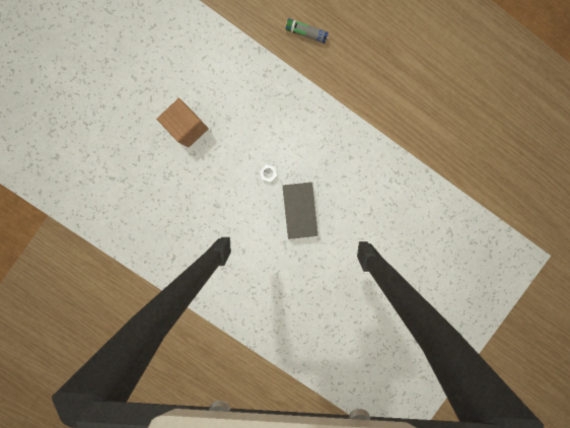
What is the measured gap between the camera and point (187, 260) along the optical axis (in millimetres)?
270

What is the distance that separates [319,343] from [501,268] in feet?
0.721

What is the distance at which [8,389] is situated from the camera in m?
0.280

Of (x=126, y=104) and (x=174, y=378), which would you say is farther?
(x=174, y=378)

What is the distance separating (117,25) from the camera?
0.248m

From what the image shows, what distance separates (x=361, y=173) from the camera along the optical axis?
26.5 cm

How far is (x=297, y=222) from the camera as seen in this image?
9.87 inches

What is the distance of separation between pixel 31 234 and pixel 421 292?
4.197ft

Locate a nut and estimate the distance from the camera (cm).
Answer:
(268,167), 25.5 cm

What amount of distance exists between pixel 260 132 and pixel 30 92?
241 millimetres

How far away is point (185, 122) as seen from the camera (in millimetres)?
229

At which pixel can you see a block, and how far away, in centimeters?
(300, 210), 25.0 centimeters

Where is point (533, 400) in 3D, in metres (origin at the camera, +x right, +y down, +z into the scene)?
(0.287, 0.214, 0.292)

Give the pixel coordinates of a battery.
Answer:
[306,30]

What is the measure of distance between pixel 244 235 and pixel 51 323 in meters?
0.231

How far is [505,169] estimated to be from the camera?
0.268m

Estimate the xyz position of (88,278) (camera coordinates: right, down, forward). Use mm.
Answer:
(-212, 69, 271)

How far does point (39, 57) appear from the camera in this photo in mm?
249

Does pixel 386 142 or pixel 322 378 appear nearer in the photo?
pixel 386 142

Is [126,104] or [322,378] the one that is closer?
[126,104]
